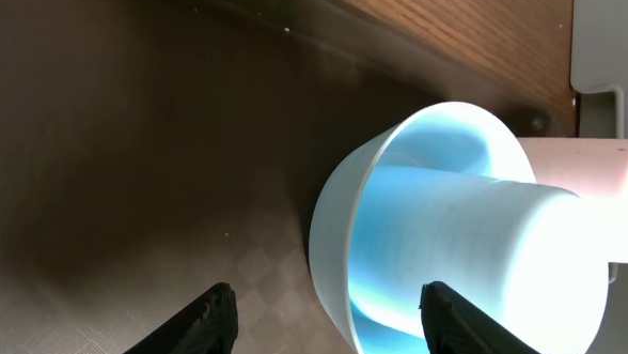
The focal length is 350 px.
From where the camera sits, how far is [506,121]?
234 mm

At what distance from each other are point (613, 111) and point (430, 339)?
0.913ft

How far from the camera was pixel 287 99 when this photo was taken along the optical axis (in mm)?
151

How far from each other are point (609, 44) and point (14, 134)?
14.65 inches

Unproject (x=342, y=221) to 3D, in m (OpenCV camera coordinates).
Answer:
(0.010, 0.015, 0.116)

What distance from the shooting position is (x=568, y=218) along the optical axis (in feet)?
0.325

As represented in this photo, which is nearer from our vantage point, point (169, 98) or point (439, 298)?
point (439, 298)

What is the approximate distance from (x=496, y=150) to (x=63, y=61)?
6.59 inches

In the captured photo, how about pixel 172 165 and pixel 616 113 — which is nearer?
pixel 172 165

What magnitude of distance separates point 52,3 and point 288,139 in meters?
0.090

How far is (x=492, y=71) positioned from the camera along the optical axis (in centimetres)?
23.1

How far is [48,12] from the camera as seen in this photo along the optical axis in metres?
0.111

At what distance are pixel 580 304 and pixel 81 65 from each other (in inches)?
6.90

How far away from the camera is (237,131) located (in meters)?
0.140

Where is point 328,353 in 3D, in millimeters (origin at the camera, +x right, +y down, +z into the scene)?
(7, 82, 160)

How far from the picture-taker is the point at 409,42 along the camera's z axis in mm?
187

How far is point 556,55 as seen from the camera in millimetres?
275

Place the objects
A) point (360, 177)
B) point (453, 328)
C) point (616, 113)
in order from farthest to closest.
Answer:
1. point (616, 113)
2. point (360, 177)
3. point (453, 328)

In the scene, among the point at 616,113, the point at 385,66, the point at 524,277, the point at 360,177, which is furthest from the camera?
the point at 616,113

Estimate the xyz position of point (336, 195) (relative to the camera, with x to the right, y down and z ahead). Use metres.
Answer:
(0.009, 0.007, 0.134)

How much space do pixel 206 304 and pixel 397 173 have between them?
0.310ft

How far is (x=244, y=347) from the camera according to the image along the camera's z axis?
0.141 metres

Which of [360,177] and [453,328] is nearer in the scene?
[453,328]
